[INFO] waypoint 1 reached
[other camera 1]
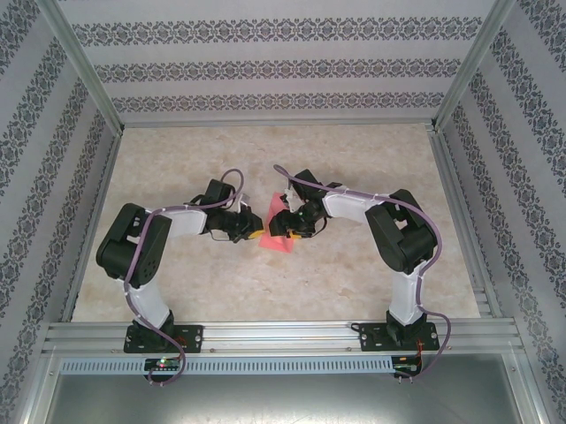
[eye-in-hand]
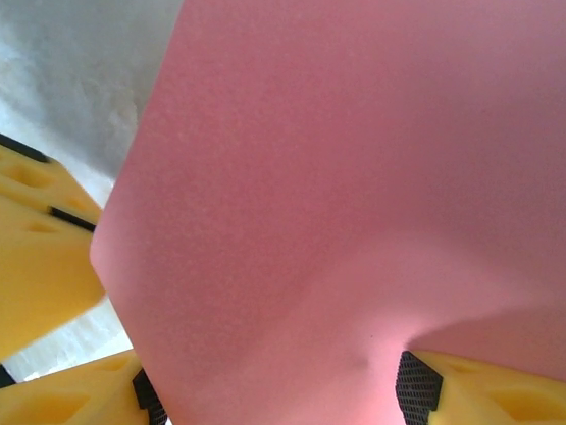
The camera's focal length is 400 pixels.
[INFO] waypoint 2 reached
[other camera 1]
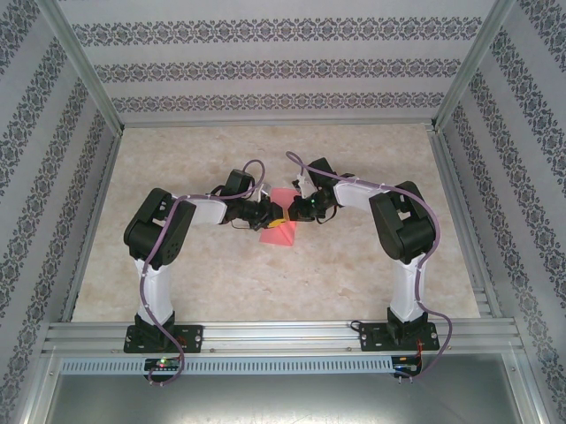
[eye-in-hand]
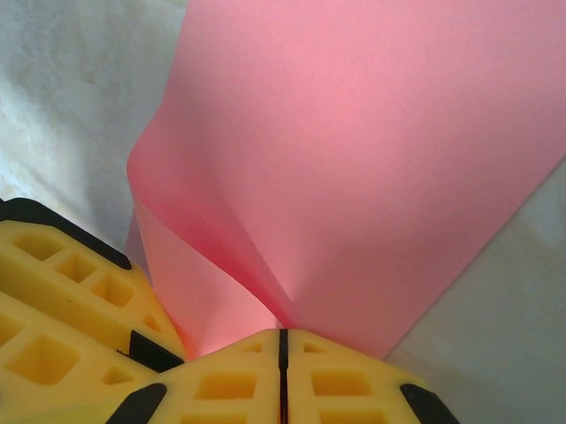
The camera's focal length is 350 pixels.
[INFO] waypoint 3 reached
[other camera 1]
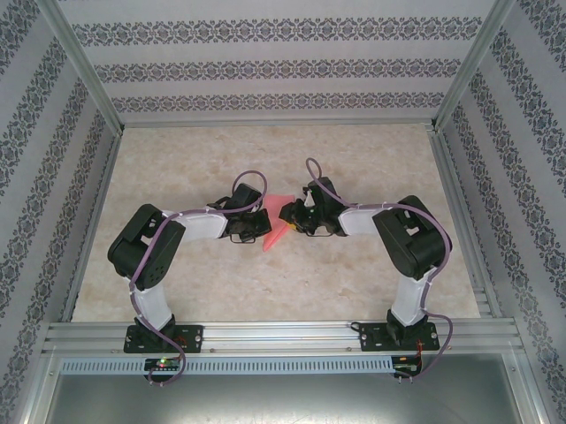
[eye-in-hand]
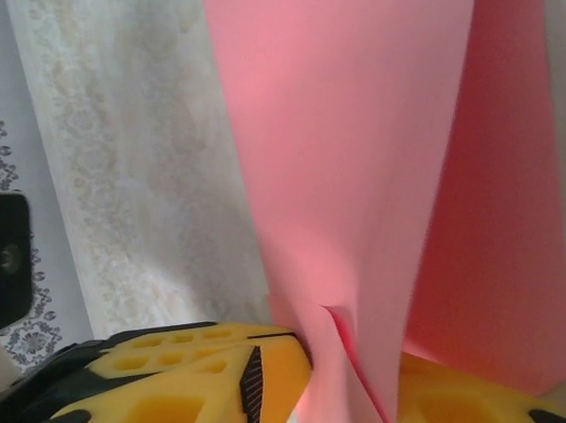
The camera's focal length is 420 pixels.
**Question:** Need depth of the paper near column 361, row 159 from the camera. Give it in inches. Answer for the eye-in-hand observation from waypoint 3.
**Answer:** It's 3.8 inches away.

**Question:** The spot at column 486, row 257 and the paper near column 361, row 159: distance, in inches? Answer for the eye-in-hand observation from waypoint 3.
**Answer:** 1.4 inches

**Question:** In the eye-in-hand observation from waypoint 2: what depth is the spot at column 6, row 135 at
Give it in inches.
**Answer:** 7.7 inches or so.

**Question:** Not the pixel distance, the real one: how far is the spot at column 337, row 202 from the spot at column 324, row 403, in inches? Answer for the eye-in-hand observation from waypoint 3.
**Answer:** Somewhere around 2.4 inches.

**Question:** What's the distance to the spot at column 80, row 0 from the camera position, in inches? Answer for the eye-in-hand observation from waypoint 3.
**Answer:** It's 10.6 inches away.

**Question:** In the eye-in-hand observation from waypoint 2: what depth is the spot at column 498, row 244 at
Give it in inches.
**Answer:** About 2.6 inches from the camera.

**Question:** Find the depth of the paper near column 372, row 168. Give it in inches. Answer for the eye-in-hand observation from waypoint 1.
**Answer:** I'd estimate 3.2 inches.

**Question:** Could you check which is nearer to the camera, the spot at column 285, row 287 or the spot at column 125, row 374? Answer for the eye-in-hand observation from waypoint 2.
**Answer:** Looks like the spot at column 125, row 374.

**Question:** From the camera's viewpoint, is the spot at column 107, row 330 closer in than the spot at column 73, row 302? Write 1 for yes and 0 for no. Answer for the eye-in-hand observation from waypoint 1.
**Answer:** 0

